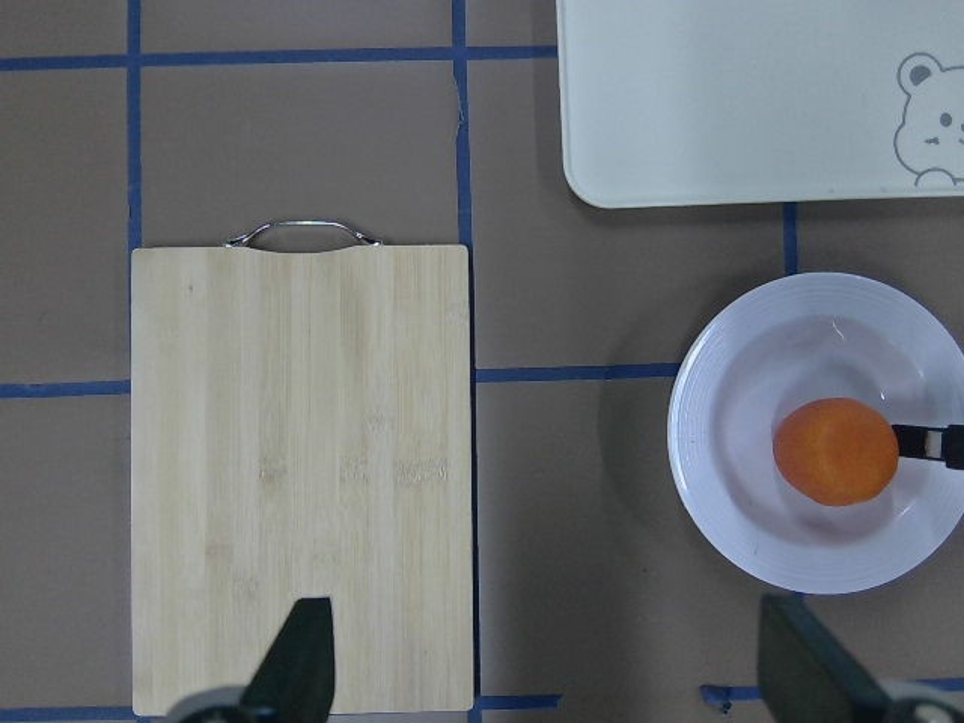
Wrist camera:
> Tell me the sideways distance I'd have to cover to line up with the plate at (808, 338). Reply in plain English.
The side offset from the fingertips to the plate at (808, 338) works out to 21.7 centimetres right.
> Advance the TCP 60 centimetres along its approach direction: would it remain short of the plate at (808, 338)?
No.
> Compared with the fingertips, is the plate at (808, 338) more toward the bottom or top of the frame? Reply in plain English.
The plate at (808, 338) is closer to the top edge than the fingertips.
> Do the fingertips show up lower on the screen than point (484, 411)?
Yes.
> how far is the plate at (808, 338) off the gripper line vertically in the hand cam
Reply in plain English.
The gripper's vertical error to the plate at (808, 338), expressed in its own frame, is 3.7 centimetres up.
